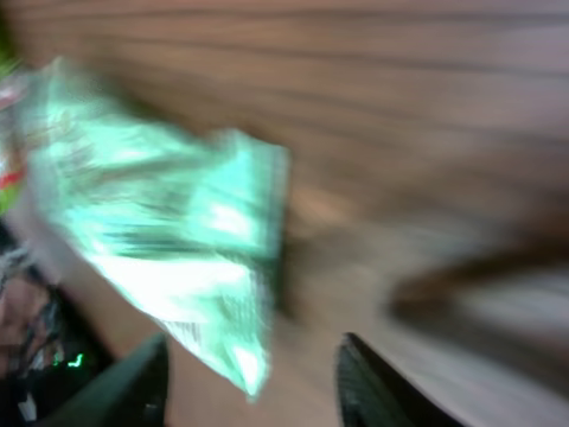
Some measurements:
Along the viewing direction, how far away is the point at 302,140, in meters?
0.094m

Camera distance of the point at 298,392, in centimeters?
15.0cm

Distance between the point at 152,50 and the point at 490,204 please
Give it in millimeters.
108mm

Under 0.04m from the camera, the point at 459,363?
no

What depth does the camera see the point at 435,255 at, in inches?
3.3in

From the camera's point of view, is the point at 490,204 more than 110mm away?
no

